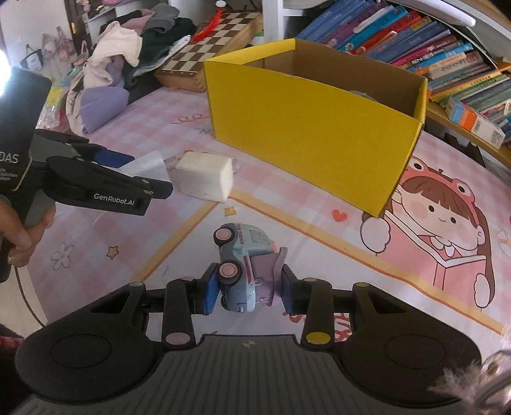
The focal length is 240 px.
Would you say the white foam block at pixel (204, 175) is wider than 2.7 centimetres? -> Yes.
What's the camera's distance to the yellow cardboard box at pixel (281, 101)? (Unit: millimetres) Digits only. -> 210
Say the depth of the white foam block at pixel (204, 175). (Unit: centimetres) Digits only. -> 22.7
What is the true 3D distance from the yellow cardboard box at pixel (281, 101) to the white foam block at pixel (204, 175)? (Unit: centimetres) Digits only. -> 10.3
